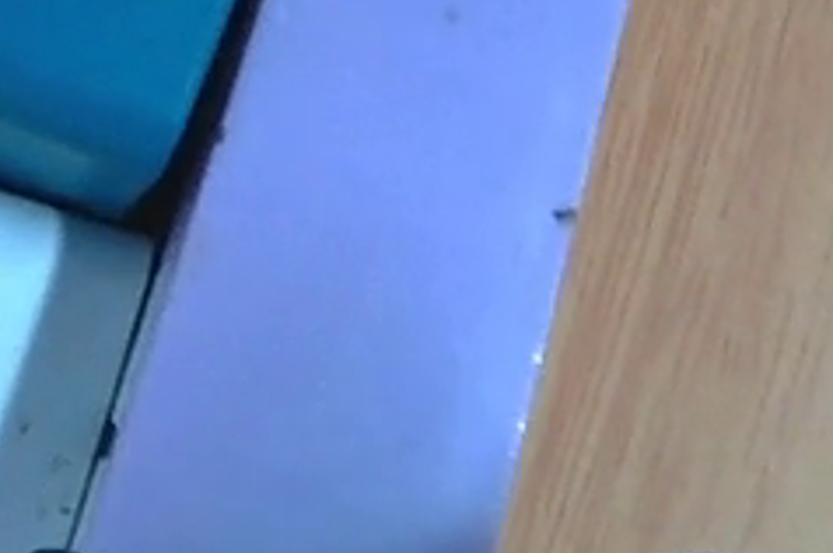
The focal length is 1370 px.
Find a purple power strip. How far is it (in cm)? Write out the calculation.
Location: (299, 509)
Edge pixels: (245, 59), (591, 148)
Apparent size = √((591 − 245)² + (148 − 59)²) = 357 px
Real size ≈ 3.0 cm
Distance = focal length × real size / apparent size = 1370 × 3.0 / 357 = 11.5 cm
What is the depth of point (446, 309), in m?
0.112
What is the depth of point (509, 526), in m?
0.155
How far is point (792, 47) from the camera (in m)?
0.172
